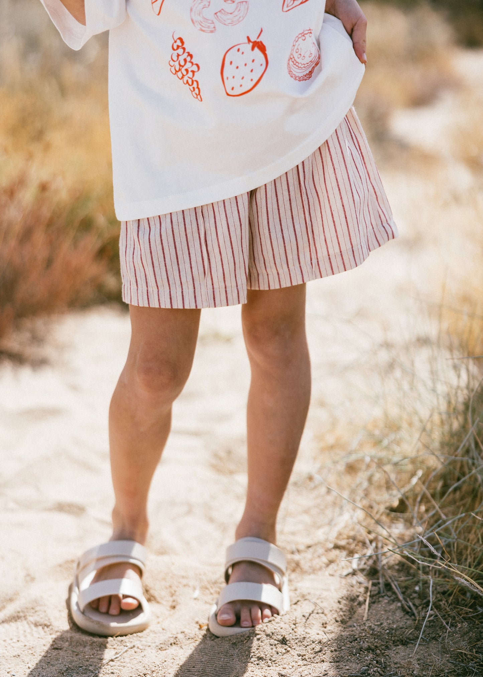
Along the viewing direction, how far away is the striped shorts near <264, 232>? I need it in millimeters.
I'd say 1212 mm.
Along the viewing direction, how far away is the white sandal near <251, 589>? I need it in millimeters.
I'd say 1321 mm.
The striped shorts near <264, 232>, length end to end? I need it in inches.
I'd say 14.2 in.
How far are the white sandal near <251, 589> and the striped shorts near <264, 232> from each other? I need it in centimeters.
About 50.9 cm apart.
